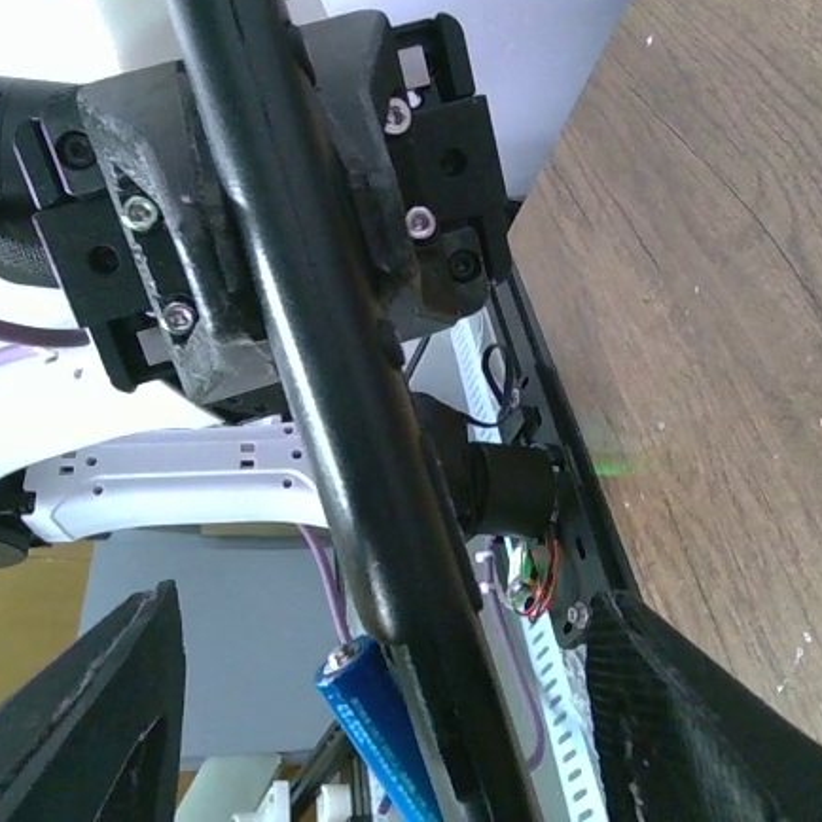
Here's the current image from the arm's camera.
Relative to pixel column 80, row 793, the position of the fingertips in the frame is higher.
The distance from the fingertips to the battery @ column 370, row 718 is 13 mm.
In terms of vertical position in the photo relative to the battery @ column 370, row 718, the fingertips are further up.
